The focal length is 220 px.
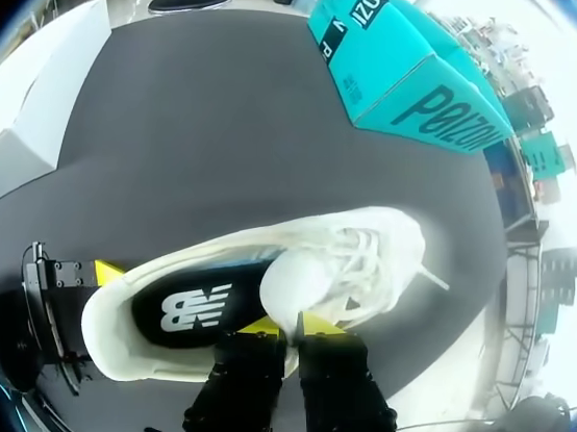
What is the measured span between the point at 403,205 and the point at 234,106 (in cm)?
25.4

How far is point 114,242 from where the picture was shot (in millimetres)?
159

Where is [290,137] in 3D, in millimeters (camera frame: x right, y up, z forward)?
(1, 89, 241)

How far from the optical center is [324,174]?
244mm

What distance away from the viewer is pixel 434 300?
0.879ft

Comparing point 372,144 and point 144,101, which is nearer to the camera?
point 144,101

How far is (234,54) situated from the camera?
0.809 ft

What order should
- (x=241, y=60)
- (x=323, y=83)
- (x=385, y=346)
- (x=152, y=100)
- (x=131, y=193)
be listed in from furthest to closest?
(x=323, y=83)
(x=241, y=60)
(x=385, y=346)
(x=152, y=100)
(x=131, y=193)

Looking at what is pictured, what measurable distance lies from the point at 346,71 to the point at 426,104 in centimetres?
12.0

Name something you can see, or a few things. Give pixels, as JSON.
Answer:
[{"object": "tongue", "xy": [297, 284]}]

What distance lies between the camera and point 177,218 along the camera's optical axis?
7.29 inches

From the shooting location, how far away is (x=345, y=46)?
0.240 m

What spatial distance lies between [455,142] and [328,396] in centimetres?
47.2

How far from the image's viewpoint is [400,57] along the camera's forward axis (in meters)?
0.167

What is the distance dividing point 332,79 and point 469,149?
361 millimetres

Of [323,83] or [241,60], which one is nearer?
[241,60]

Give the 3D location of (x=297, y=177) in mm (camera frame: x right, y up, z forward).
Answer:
(9, 41, 232)

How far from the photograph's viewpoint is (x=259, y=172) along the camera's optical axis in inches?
8.68
